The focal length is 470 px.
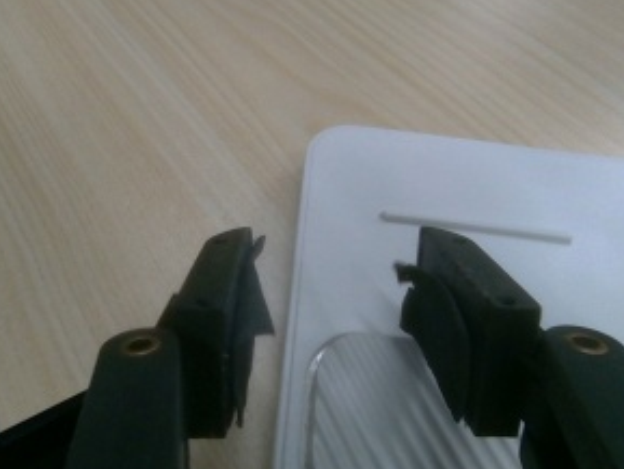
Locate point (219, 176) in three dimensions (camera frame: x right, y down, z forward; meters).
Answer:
(-0.032, -0.020, 0.160)

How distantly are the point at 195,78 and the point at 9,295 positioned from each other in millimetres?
105

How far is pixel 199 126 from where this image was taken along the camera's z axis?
0.172 metres

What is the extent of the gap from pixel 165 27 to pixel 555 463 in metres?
0.209

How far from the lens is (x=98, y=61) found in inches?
7.35

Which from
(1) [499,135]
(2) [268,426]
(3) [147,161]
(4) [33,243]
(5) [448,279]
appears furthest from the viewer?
(1) [499,135]

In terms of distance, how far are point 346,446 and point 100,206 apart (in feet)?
0.340

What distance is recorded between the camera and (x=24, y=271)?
133mm

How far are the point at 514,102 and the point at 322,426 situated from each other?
0.153 metres

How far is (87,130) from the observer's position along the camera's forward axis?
0.166 metres

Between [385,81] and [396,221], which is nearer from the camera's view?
[396,221]

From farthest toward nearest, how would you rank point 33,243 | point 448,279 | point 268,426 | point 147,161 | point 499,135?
point 499,135, point 147,161, point 33,243, point 268,426, point 448,279

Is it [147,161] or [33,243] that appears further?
[147,161]

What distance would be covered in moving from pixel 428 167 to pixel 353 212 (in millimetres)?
34

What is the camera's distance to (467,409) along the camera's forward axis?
0.253 ft

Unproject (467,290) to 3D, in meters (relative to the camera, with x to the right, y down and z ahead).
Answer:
(0.026, 0.009, 0.079)

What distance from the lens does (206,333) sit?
70 mm

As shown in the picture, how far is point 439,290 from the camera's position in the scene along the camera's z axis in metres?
0.086

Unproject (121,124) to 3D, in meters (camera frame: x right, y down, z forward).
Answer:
(-0.070, -0.040, 0.169)

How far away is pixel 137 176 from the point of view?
0.156 metres

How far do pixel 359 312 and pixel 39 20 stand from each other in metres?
0.189

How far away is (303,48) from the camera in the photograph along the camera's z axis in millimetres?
203
